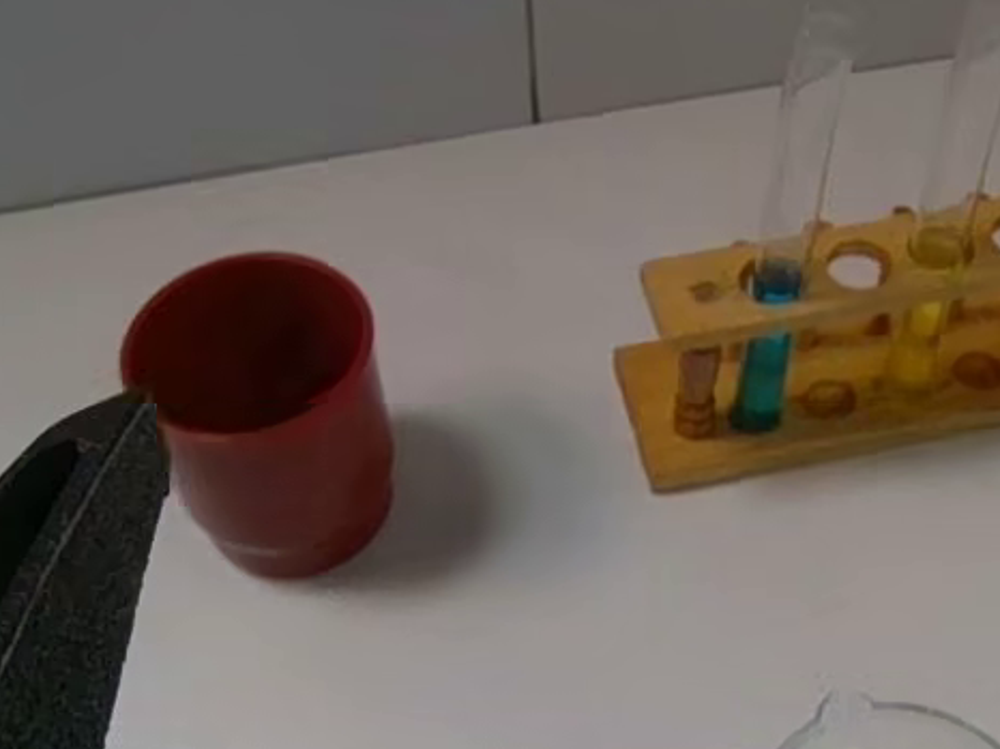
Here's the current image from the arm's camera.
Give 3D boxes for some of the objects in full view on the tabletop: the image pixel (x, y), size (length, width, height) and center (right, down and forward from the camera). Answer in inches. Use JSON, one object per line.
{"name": "red cup", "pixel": [258, 372], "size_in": [3.4, 3.1, 3.4], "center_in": [-3.0, 0.6, 18.9]}

